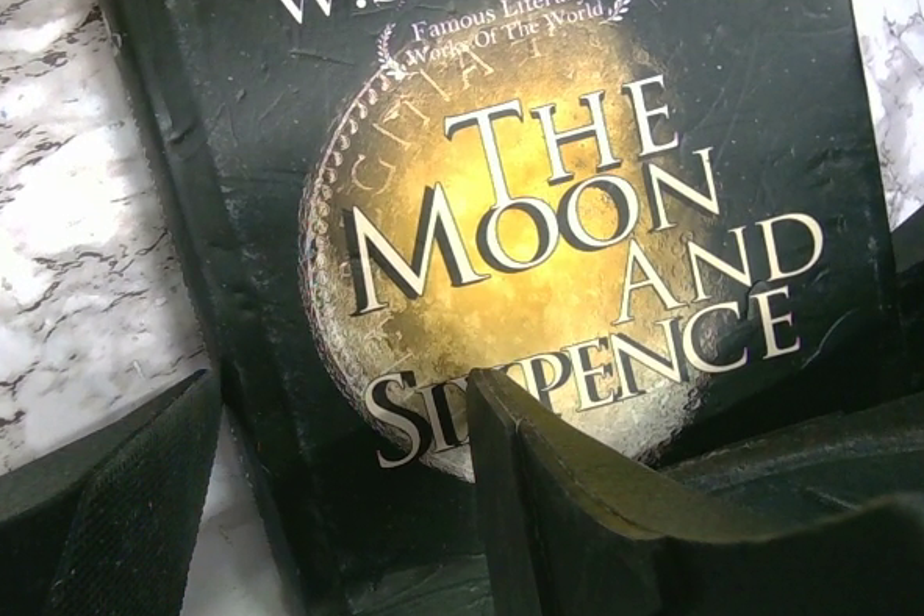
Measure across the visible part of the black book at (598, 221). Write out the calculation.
Real size ≈ 15.3 cm
Opposite edges: (207, 338), (872, 140)
Apparent size = √((872 - 207)² + (338 - 140)²) = 694 px
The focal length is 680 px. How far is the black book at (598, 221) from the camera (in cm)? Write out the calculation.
Distance from the camera = focal length × real size / apparent size = 680 × 15.3 / 694 = 15.0 cm
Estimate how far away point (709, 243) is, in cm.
15.0
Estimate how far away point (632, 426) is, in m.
0.154
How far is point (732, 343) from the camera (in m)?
0.154
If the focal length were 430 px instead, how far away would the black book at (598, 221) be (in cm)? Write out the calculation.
Distance from the camera = focal length × real size / apparent size = 430 × 15.3 / 694 = 9.5 cm
